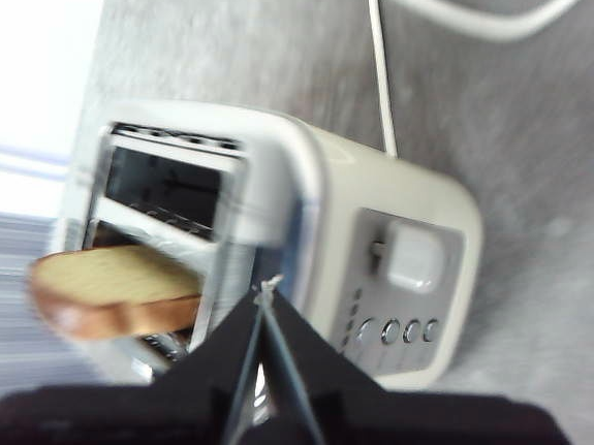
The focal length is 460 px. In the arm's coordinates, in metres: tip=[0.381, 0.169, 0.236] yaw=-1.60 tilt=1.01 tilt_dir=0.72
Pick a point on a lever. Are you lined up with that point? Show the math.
Lever: at (415, 255)
Spot straight below the gripper: (543, 329)
Error right in the picture ~ -0.002 m
Error up in the picture ~ 0.025 m
Picture right, in the arm's axes = (cos(yaw), sin(yaw)) = (cos(-1.60), sin(-1.60)) = (-0.029, -1.000)
Picture up, in the arm's axes = (-sin(yaw), cos(yaw)) = (1.000, -0.029)
Move = error right * picture right + error up * picture up = -0.002 * (-0.029, -1.000) + 0.025 * (1.000, -0.029) = (0.025, 0.001) m
Target = tip + move = (0.381, 0.169) + (0.025, 0.001) = (0.406, 0.170) m
Length of the move = sqrt(0.025**2 + 0.001**2) = 0.025 m
Lined up (within 0.02 m)? 0.025 >= 0.02, so no
